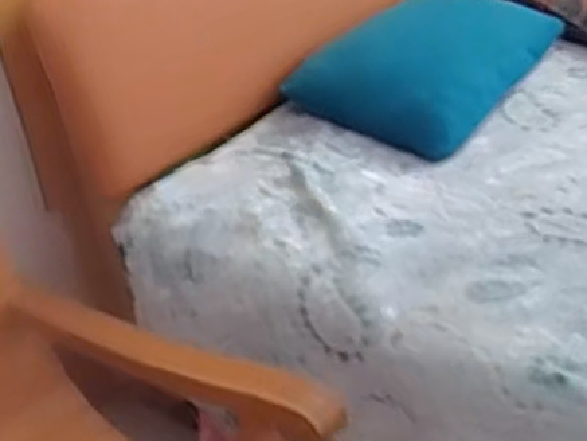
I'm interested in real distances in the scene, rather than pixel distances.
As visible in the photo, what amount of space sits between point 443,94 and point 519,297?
41.1 cm

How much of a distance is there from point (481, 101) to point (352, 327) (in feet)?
1.615

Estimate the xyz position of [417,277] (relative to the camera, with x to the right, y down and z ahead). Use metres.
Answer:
(0.156, 0.072, 1.124)

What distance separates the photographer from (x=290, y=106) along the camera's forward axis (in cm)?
148.2

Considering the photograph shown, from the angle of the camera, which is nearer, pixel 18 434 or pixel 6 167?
pixel 18 434

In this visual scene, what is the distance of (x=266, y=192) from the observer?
1300 millimetres

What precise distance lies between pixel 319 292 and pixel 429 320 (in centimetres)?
15.0

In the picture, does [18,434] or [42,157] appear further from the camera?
[42,157]

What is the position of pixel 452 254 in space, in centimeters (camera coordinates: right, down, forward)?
(20.7, 4.5, 115.7)

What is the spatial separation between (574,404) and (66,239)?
809 millimetres

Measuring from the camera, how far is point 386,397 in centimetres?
109.8

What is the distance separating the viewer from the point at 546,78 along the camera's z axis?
1.482m

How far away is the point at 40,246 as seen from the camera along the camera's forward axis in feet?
4.599

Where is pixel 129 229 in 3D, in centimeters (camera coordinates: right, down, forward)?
(-23.1, 1.1, 130.2)

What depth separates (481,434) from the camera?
102.6cm

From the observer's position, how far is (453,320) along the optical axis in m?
1.072

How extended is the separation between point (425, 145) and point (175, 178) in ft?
1.245

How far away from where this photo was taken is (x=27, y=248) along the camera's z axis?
54.81 inches

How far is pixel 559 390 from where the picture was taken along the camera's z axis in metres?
0.978

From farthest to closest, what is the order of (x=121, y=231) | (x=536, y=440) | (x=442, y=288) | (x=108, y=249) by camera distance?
1. (x=108, y=249)
2. (x=121, y=231)
3. (x=442, y=288)
4. (x=536, y=440)

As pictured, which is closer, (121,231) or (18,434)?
(18,434)

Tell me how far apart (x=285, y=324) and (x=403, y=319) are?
0.171 metres

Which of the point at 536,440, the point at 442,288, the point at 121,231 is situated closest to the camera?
the point at 536,440
